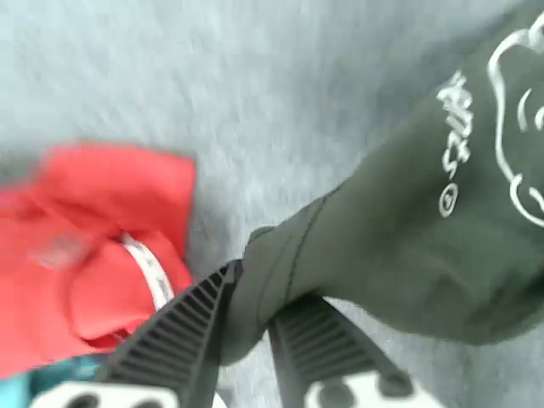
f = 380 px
How far off is pixel <341, 71> from whoever took this picture?
Looks like 25.2 cm.
Estimate depth: pixel <235, 141>.
I'd say 26.3 cm.
Along the viewing direction, how far away is pixel <104, 76>?
I'd say 27.1 cm.
Depth reading at pixel <298, 64>?
It's 25.4 cm away.
Let me check the distance from pixel <341, 71> to pixel <298, 64>.
Approximately 2.8 cm.
Please compare pixel <190, 93> and pixel <65, 299> and say which is nearer to the camera.
Going with pixel <65, 299>.
